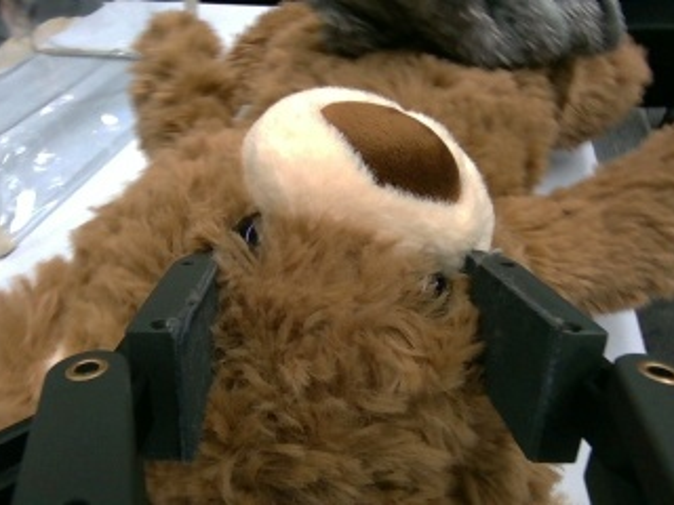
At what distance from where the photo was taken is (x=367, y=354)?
0.089 meters

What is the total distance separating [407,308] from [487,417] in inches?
1.08

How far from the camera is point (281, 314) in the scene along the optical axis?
0.091m

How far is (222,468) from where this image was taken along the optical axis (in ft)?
0.274

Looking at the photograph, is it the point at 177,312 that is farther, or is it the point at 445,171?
the point at 445,171

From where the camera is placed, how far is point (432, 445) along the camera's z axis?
0.090 m

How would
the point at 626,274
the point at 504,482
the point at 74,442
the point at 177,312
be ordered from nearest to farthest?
1. the point at 74,442
2. the point at 177,312
3. the point at 504,482
4. the point at 626,274

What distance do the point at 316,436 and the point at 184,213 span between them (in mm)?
64

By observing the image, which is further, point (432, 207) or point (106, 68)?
point (106, 68)

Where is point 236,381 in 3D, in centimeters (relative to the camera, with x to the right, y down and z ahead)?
(-2.0, 2.5, 8.7)

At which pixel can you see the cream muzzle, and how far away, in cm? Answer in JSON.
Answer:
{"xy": [369, 167], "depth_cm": 10.8}

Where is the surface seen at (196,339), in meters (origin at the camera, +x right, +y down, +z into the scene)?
(-0.024, 0.015, 0.077)

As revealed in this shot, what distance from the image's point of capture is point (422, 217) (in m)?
0.101

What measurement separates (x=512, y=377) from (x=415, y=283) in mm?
25

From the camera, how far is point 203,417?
8.2cm

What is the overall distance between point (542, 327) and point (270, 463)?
0.177ft

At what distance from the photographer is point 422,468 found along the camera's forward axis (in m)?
0.089

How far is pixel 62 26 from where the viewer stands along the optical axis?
1.479 feet
